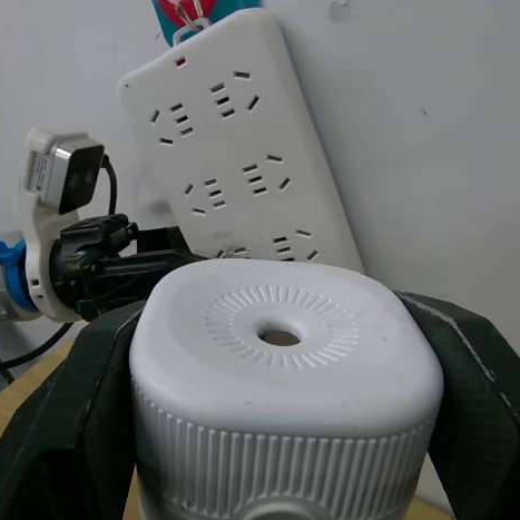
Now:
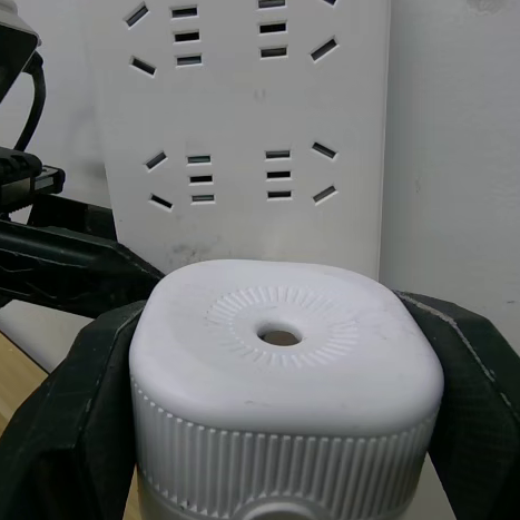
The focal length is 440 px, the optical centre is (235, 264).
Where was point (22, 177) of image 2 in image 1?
[120, 227]
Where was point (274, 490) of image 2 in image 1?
moved
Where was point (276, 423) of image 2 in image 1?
moved
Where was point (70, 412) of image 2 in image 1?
on the gripper
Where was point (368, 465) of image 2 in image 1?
on the gripper
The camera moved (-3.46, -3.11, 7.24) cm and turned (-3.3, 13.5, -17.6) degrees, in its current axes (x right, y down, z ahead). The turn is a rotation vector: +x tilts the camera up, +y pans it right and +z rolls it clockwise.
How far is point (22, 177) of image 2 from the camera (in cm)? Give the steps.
Same point in image 1: (120, 227)
Lens distortion: small
Corrected for the turn = (120, 227) rotated by (3.3, -13.5, 17.6) degrees = (23, 143)
Disparity in y = 143 - 177 = -34 px
Pixels from centre = 143 - 264 = -121 px
Depth = (focal length * move down - pixels from centre * move ahead) / disparity = (440 * (-3.11) - (-121) * 7.24) / (-34) = (-1368.4 - (-876.04)) / (-34) = -492.36 / (-34) = 14.5 cm
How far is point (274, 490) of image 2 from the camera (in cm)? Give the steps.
Same point in image 1: it moved, so can't triangulate
Depth by eye ≈ 6.5 cm
